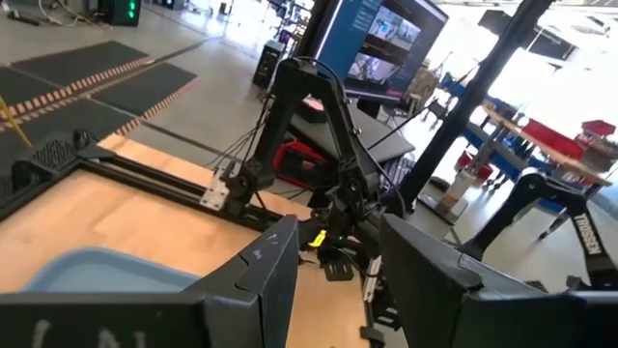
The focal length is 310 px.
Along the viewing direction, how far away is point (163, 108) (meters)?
Approximately 2.854 m

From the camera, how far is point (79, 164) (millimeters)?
Approximately 706 mm

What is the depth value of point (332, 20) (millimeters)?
Approximately 920 mm

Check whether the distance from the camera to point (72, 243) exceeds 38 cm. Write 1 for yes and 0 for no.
1

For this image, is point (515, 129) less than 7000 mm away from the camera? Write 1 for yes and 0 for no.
1

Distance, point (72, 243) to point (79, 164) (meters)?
Approximately 0.225 m

